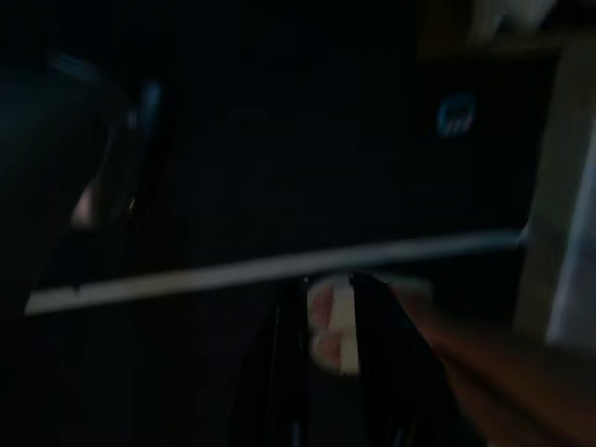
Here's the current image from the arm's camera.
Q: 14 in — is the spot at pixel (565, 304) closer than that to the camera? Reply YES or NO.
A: NO
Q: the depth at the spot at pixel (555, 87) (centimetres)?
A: 62.2 cm from the camera.
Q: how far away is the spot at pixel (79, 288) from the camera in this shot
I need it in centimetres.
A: The spot at pixel (79, 288) sits about 64.1 cm away.
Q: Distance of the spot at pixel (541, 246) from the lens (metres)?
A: Around 0.678 m.
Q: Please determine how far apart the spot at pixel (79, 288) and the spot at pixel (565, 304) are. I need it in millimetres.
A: Roughly 839 mm in a straight line.
